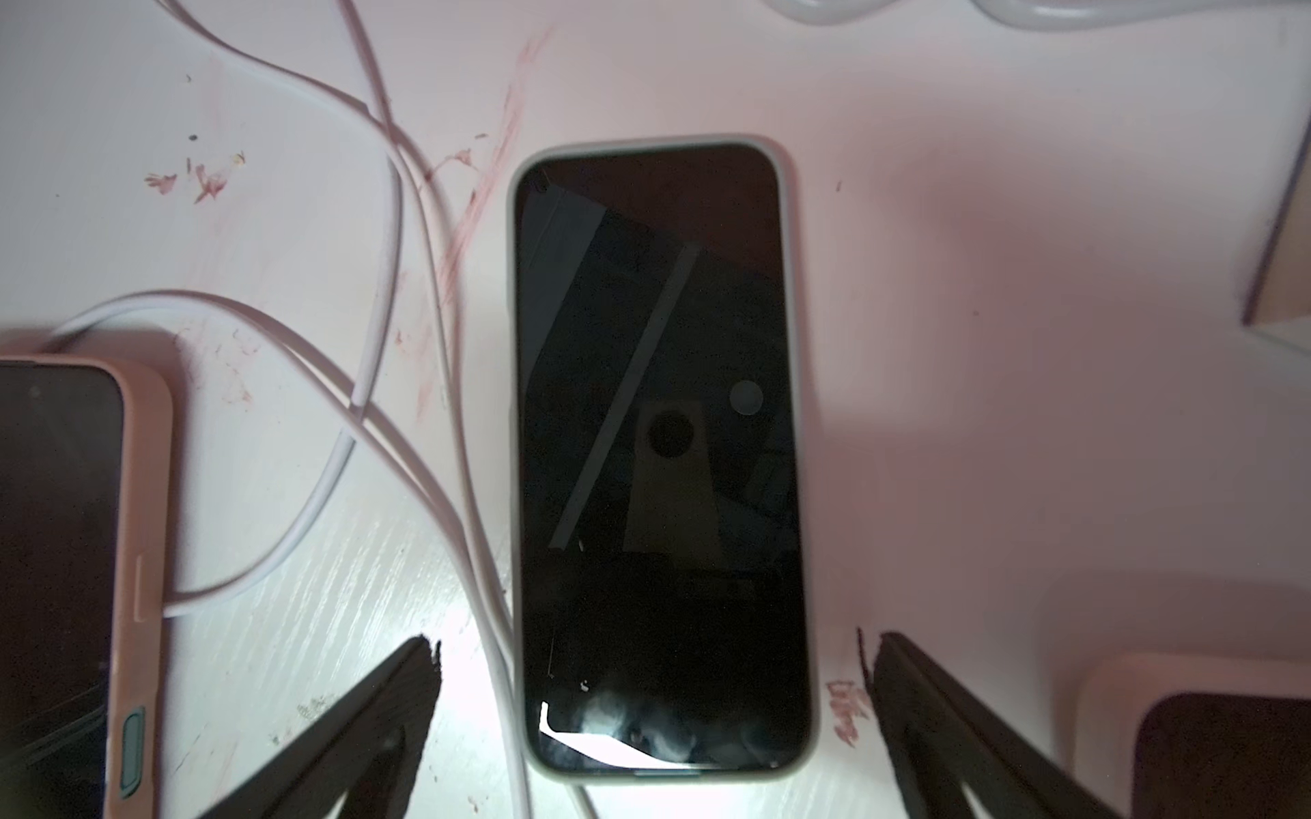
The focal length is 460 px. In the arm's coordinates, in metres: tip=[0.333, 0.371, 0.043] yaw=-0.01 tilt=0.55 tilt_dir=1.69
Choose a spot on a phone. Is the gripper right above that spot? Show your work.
Phone: pixel (662, 669)
Going straight down, the gripper lands at: (655, 625)
Error right in the picture ≈ 0.002 m
Error up in the picture ≈ -0.010 m
Picture right, in the arm's axes = (cos(yaw), sin(yaw)) = (cos(-0.01), sin(-0.01)) = (1.000, -0.010)
Picture up, in the arm's axes = (-sin(yaw), cos(yaw)) = (0.010, 1.000)
Move = error right × picture right + error up × picture up = 0.002 × (1.000, -0.010) + (-0.010) × (0.010, 1.000) = (0.002, -0.010) m
Target = tip + move = (0.333, 0.371) + (0.002, -0.010) = (0.335, 0.361) m
Length of the move = √(0.002² + (-0.010)²) = 0.010 m
Lined up (within 0.02 m)? 0.010 < 0.02, so yes
